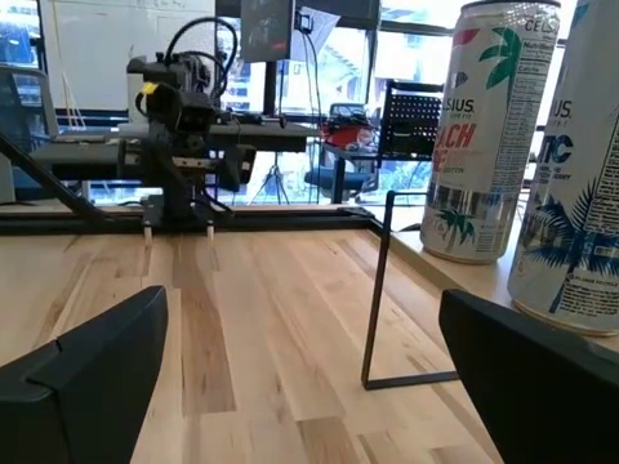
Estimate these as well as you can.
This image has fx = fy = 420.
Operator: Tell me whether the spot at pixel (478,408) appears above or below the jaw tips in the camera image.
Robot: below
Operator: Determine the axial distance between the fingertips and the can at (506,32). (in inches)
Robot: 6.4 inches
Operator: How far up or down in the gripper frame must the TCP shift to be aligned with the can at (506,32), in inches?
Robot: up: 3.1 inches
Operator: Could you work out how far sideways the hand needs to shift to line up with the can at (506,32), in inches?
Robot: right: 4.7 inches
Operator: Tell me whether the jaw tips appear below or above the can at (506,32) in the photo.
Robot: below
